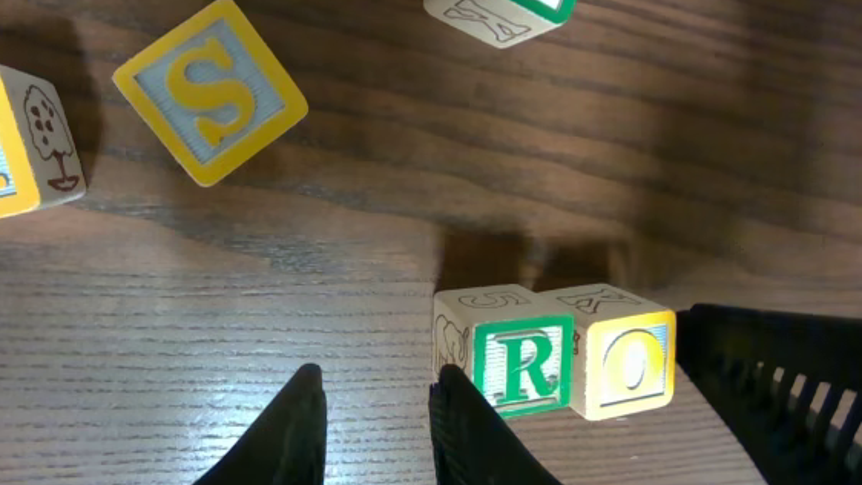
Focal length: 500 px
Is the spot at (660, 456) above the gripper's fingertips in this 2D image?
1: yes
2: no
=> 2
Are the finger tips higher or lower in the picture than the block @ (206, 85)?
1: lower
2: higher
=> 1
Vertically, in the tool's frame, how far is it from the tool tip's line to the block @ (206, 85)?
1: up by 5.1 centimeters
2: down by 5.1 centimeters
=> 1
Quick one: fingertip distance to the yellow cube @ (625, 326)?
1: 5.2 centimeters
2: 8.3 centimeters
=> 2
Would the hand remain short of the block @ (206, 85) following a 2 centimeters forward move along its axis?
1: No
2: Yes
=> 2
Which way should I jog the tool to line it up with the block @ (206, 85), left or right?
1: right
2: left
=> 2
